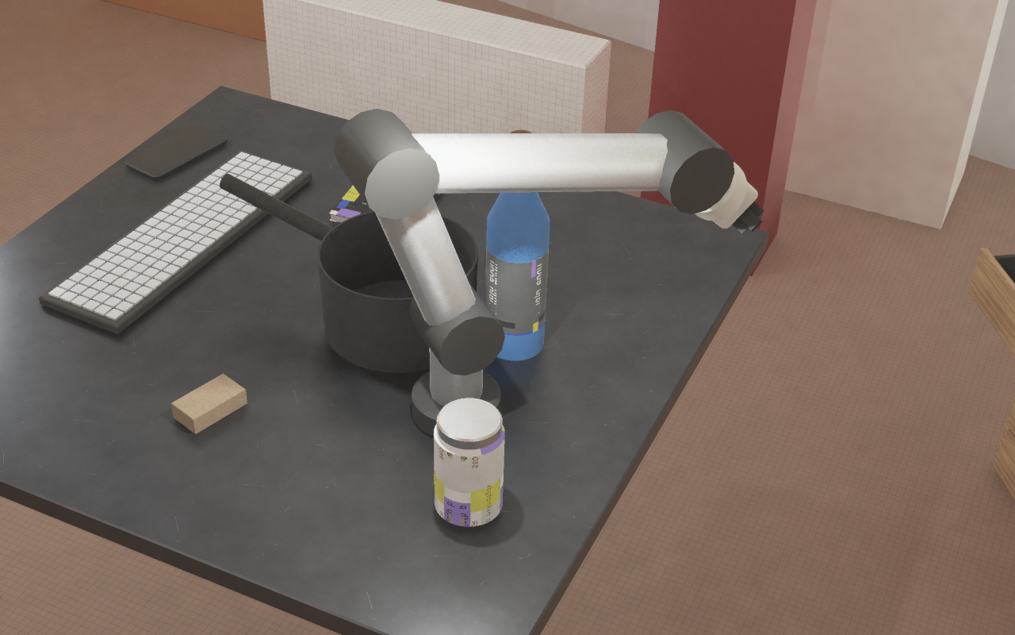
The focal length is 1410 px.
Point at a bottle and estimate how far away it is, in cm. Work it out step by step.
Pixel: (518, 271)
Edge pixels: (486, 275), (546, 277)
Size in pixels = √((546 − 486)² + (277 − 275)²) = 60 px
Real size ≈ 7.3 cm
Depth = focal length × real size / size in pixels = 1410 × 7.3 / 60 = 171.6 cm
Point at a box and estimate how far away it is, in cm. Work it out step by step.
Pixel: (208, 403)
Edge pixels: (179, 421), (240, 385)
Size in pixels = √((240 − 179)² + (421 − 385)²) = 71 px
Real size ≈ 8.3 cm
Depth = focal length × real size / size in pixels = 1410 × 8.3 / 71 = 164.8 cm
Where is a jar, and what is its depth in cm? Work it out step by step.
Pixel: (469, 462)
Edge pixels: (469, 398), (469, 526)
Size in pixels = 526 − 398 = 128 px
Real size ≈ 14.1 cm
Depth = focal length × real size / size in pixels = 1410 × 14.1 / 128 = 155.3 cm
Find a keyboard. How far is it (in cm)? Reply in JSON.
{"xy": [170, 244], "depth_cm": 192.4}
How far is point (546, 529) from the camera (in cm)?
153.9
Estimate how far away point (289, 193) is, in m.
2.051
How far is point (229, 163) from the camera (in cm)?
209.8
